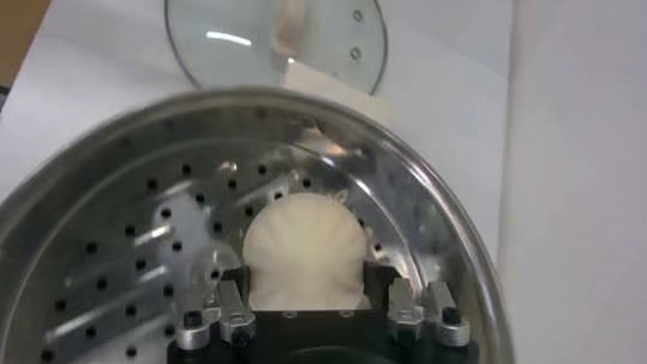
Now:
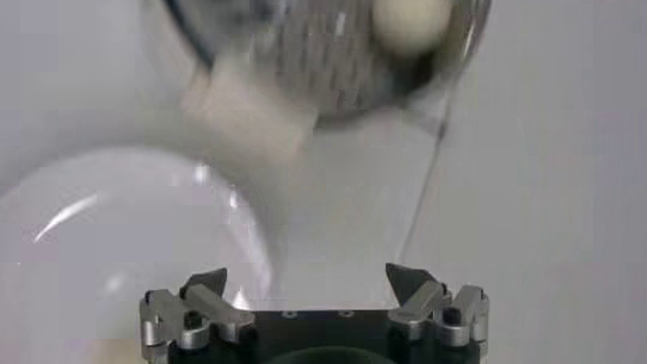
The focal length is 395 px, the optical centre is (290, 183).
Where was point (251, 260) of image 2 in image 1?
out of view
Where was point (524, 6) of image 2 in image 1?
[563, 198]
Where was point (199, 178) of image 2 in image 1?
out of view
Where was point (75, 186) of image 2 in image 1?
out of view
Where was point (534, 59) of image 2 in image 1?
[597, 286]
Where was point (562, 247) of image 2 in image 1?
out of view
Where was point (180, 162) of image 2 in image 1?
out of view
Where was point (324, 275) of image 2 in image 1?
out of view
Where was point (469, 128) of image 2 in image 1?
out of view
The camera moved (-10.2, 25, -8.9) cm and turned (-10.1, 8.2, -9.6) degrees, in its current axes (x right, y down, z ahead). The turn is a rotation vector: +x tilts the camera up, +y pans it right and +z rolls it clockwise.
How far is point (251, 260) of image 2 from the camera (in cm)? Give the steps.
Same point in image 1: out of view, so can't triangulate
Estimated depth: about 46.2 cm
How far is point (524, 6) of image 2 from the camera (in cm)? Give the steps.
Same point in image 1: (563, 198)
Lens distortion: small
Corrected for the turn = (563, 198) rotated by (10.1, -8.2, 9.6) degrees = (486, 167)
Shift in y = 167 - 6 = 161 px
Pixels from centre = 167 - 183 = -16 px
Depth = (focal length * move down - pixels from centre * move ahead) / shift = (395 * 25 - (-16) * (-8.9)) / 161 = (9875 - 142.4) / 161 = 9732.6 / 161 = 60.5 cm
